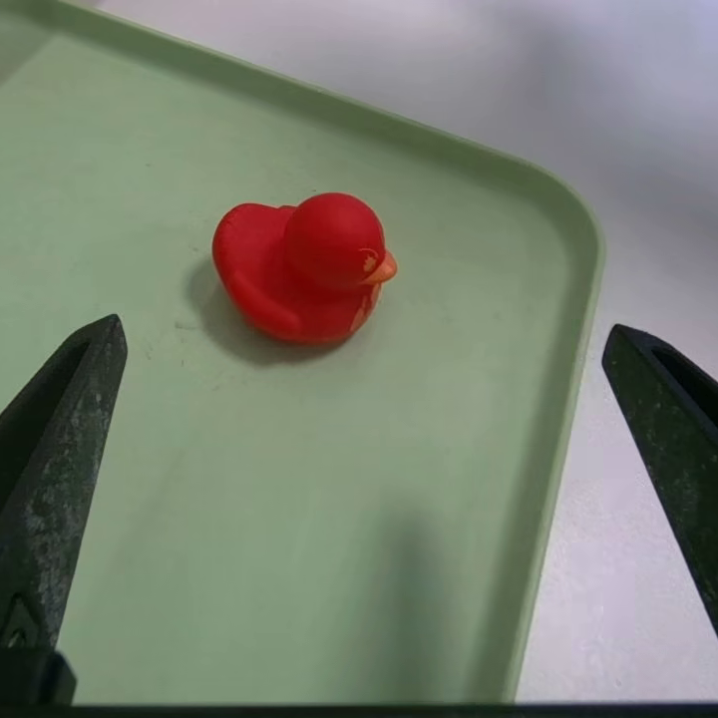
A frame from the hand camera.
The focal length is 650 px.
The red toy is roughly 48 mm across.
